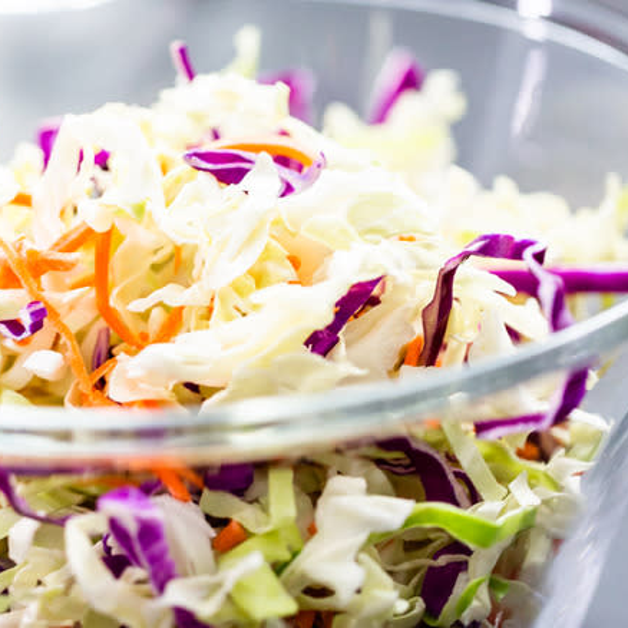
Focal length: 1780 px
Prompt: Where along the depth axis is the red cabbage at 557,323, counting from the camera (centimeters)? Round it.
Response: 35 cm

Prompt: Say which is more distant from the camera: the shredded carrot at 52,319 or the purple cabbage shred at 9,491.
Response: the shredded carrot

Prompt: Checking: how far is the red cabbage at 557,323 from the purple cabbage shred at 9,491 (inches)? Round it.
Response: 5 in

